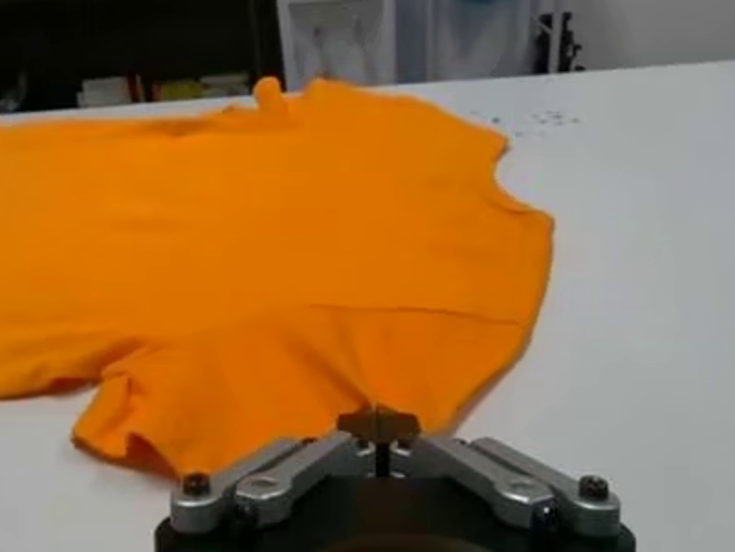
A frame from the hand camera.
Compute the norm of the vector from the shirt near [176, 250] to the surface at [482, 186].
[a] 43.8 inches
[b] 25.2 inches
[c] 14.5 inches
[d] 8.3 inches
-> d
Check: the surface at [618, 452] nearer than 15 inches to camera?
[a] No
[b] Yes
-> b
Q: distance between the surface at [59, 149] and the surface at [107, 59]?
[a] 39.2 inches
[b] 96.8 inches
[c] 61.6 inches
-> c
